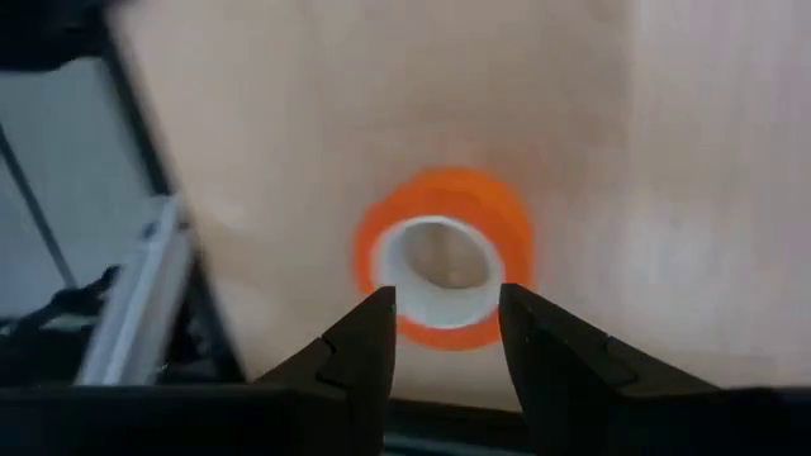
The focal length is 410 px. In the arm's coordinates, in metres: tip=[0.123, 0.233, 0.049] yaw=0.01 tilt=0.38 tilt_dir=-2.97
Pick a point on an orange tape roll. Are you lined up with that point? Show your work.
Orange tape roll: pixel (441, 257)
Spot straight below the gripper: (472, 250)
Offset right in the image ≈ -0.016 m
Offset up in the image ≈ -0.016 m
Image right, in the arm's axes = (cos(yaw), sin(yaw)) = (cos(0.01), sin(0.01)) = (1.000, 0.010)
Image up, in the arm's axes = (-sin(yaw), cos(yaw)) = (-0.010, 1.000)
Move = offset right × image right + offset up × image up = -0.016 × (1.000, 0.010) + (-0.016) × (-0.010, 1.000) = (-0.016, -0.016) m
New position = tip + move = (0.123, 0.233) + (-0.016, -0.016) = (0.107, 0.217) m
Distance to move = √((-0.016)² + (-0.016)²) = 0.023 m
Lined up (within 0.02 m)? 0.023 ≥ 0.02, so no
